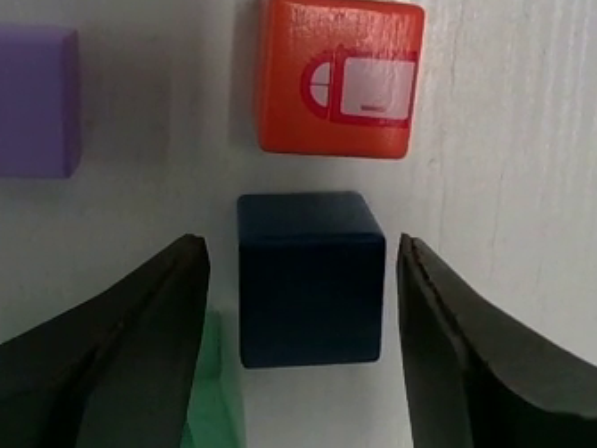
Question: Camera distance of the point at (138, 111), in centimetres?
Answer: 15.6 cm.

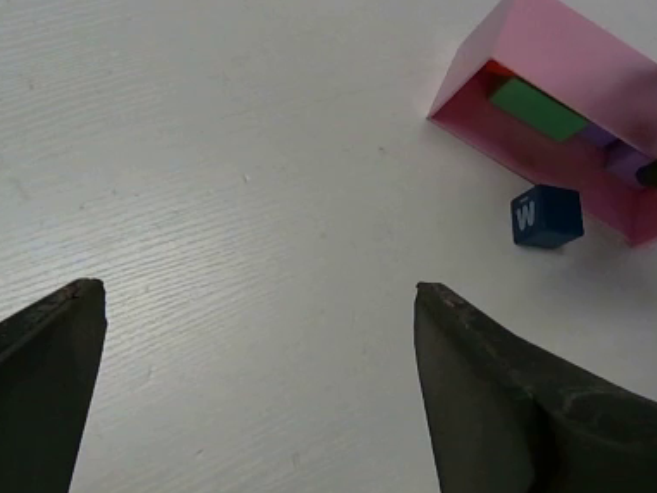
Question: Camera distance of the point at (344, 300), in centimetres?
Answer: 37.9 cm.

